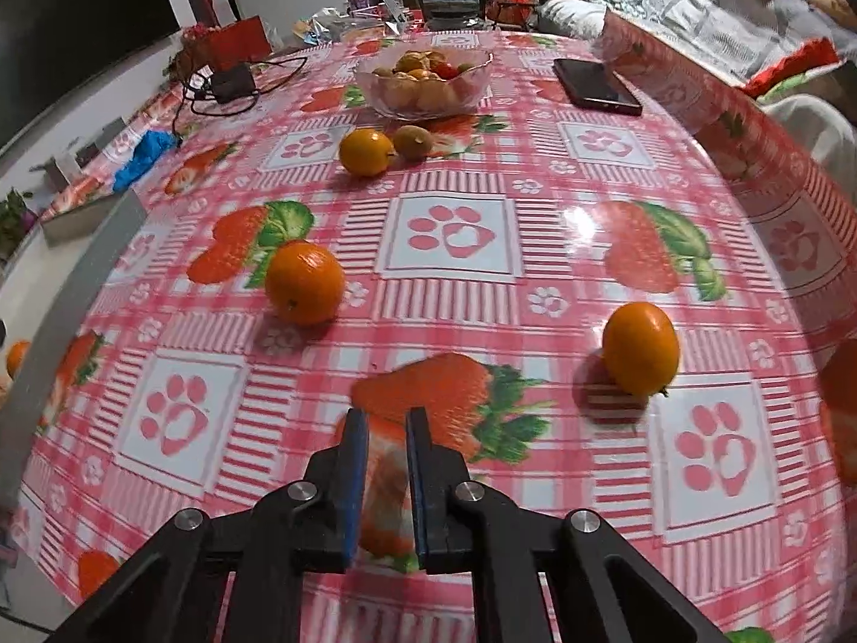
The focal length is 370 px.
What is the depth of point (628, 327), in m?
0.117
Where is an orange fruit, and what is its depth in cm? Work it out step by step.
Pixel: (305, 277)
Opposite edges: (289, 321), (319, 246)
Span in pixels = sqrt((319 - 289)^2 + (321 - 246)^2) = 81 px
Actual span ≈ 3.6 cm
Distance = focal length * actual span / span in pixels = 370 * 3.6 / 81 = 16.4 cm
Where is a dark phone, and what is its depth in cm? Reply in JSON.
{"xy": [590, 86], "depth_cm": 29.1}
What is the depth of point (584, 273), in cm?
16.8
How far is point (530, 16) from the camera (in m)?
1.630
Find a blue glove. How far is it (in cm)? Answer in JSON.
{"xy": [154, 142], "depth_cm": 36.3}
